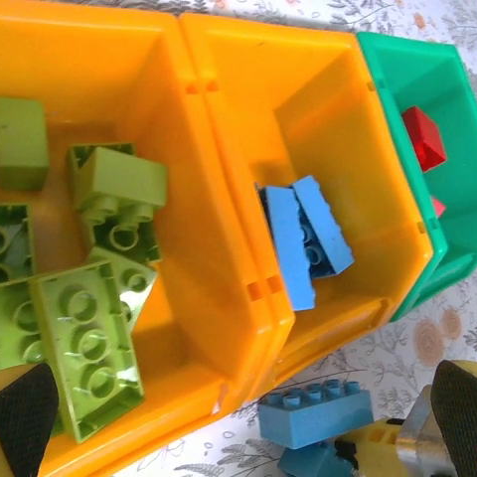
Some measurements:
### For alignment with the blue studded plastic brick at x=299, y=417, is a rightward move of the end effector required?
yes

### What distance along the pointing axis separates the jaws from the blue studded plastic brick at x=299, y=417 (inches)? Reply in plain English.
The remaining forward travel before the fingers are even with the blue studded plastic brick at x=299, y=417 is 3.0 in.

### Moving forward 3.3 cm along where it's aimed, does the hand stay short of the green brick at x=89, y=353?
yes

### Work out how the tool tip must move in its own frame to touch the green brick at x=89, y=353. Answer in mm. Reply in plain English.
The fingertips will meet the green brick at x=89, y=353 after a gripper-frame move of 60 mm to the left, 36 mm down and 48 mm forward.

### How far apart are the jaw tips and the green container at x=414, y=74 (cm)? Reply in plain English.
Straight-line range from the fingertips to the green container at x=414, y=74: 29.7 cm.

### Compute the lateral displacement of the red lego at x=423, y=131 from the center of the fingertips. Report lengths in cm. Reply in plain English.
Measured left/right from the fingertips, the red lego at x=423, y=131 sits 13.6 cm to the right.

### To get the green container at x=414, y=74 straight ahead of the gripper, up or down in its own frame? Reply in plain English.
For pointing at the green container at x=414, y=74, the required vertical shift in the gripper frame is up.

